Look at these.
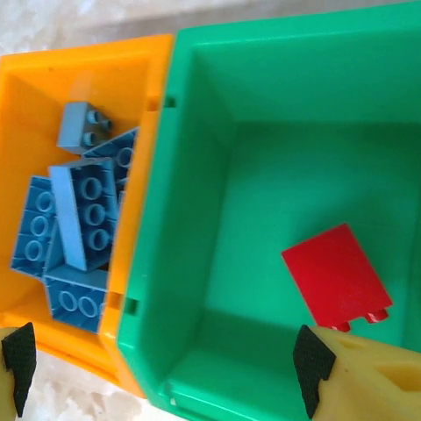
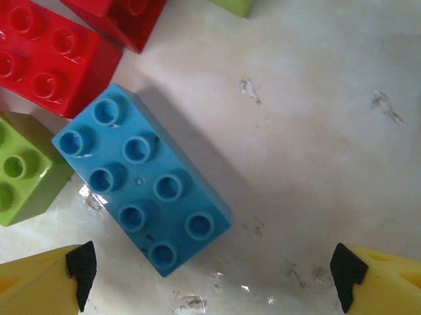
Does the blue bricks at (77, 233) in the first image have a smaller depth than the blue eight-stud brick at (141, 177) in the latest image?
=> No
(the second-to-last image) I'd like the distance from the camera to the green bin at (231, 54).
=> Approximately 14.9 cm
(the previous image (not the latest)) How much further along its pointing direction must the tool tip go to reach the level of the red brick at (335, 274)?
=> Approximately 5.5 cm
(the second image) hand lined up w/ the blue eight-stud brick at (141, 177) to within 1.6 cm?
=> No
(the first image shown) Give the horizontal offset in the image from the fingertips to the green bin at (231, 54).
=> 3.0 cm to the right
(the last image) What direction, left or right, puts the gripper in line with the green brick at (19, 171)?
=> Left
